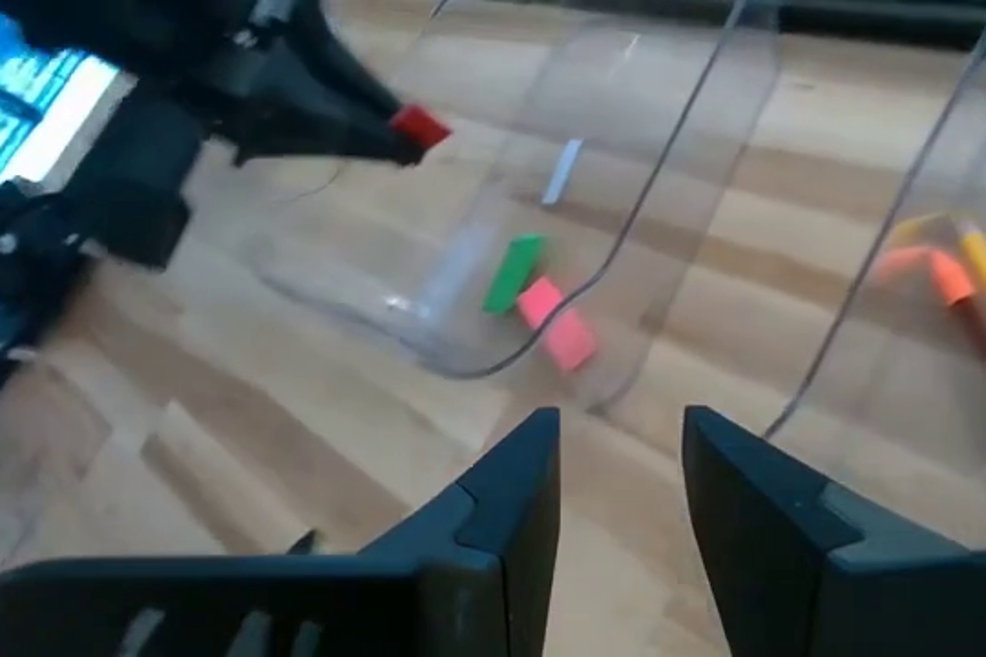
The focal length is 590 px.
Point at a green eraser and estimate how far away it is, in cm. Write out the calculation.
Position in the image: (526, 247)
Edge pixels: (495, 312), (532, 234)
Apparent span = √((532 - 495)² + (312 - 234)²) = 86 px
Real span ≈ 4.9 cm
Depth = focal length × real span / apparent span = 590 × 4.9 / 86 = 33.6 cm
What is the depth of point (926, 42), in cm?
29.2
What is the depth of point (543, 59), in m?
0.40
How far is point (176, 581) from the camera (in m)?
0.04
